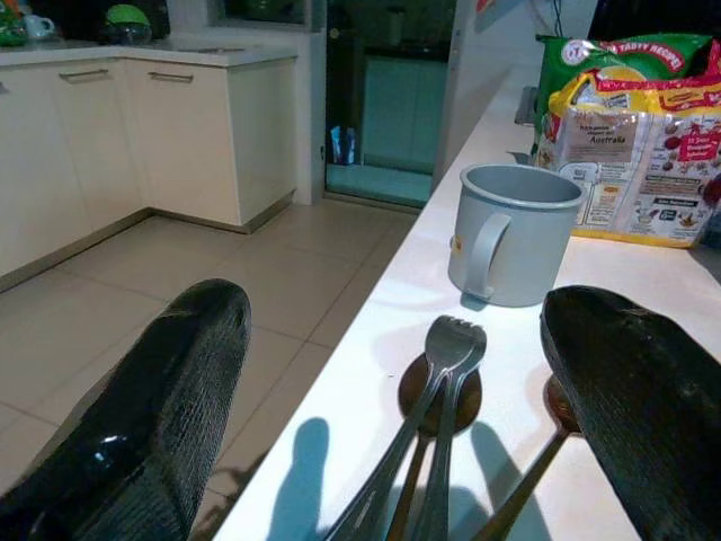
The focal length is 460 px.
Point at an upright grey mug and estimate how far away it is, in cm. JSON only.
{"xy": [509, 231], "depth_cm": 28.1}
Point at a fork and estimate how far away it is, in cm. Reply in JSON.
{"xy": [434, 389], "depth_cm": 22.9}
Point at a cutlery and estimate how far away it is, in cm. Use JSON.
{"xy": [441, 453], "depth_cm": 20.6}
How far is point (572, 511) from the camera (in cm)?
18.7
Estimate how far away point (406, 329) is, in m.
0.292
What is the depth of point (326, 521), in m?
0.181
